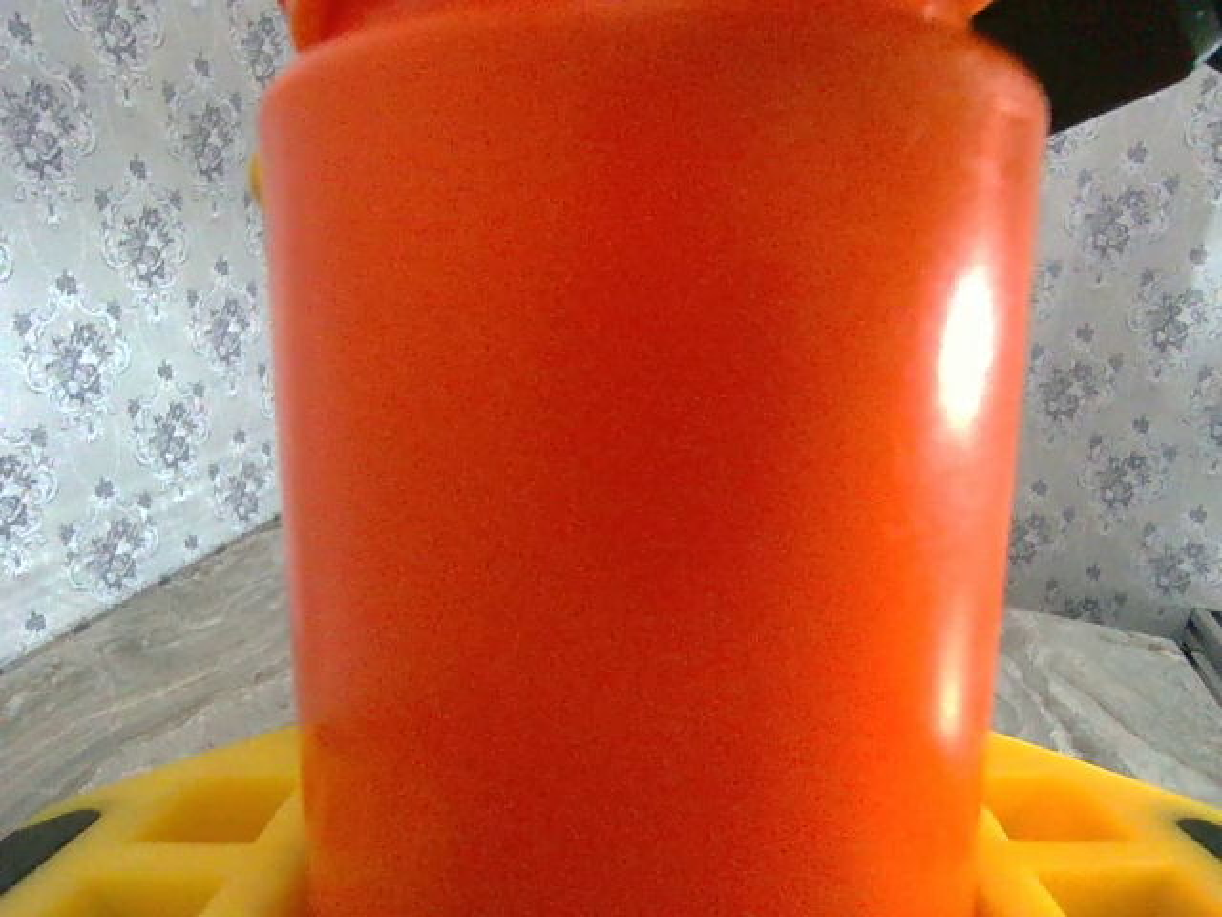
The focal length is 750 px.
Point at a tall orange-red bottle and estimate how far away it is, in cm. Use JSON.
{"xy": [650, 459], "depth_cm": 4.2}
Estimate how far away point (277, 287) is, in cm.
4.9
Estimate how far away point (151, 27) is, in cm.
46.2
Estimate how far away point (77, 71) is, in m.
0.42
